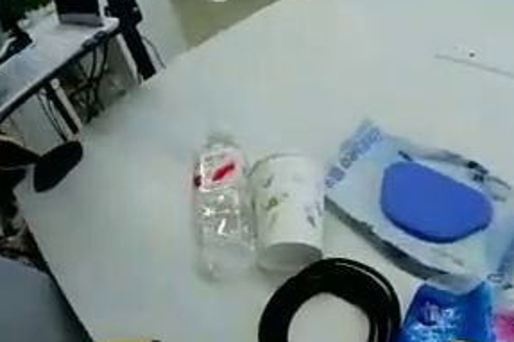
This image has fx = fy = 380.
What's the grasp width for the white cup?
2.1 in.

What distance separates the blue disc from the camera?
12.6 in.

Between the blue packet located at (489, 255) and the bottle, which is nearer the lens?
The blue packet.

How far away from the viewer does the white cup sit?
11.9 in.

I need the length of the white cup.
3.8 in.

